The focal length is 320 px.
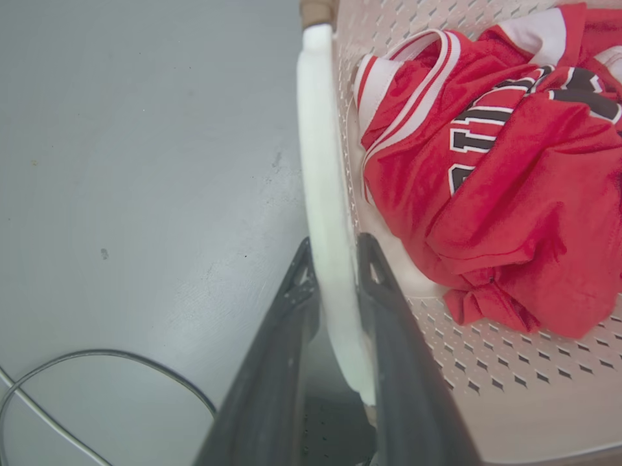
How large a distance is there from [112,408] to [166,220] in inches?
7.67

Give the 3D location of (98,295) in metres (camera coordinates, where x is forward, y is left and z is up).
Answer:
(0.309, 0.193, -0.057)

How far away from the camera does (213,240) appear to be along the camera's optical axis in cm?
28.9

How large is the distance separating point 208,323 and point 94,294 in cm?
10.9

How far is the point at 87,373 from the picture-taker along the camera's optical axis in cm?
32.0

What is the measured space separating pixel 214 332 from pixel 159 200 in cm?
12.7

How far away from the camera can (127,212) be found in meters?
0.295

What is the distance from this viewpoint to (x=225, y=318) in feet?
0.976

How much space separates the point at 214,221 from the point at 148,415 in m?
0.201

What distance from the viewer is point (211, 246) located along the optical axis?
11.42 inches

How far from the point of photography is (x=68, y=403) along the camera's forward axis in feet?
1.082

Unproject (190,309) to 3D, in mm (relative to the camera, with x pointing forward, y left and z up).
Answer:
(298, 107, -68)

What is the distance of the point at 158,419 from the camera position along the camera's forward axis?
318mm

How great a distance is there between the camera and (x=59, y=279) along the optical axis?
313mm

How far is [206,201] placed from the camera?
286 millimetres

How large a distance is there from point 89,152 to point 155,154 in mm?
60

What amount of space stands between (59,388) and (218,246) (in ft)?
0.718

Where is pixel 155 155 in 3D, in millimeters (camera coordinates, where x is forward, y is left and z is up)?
(286, 133, 68)
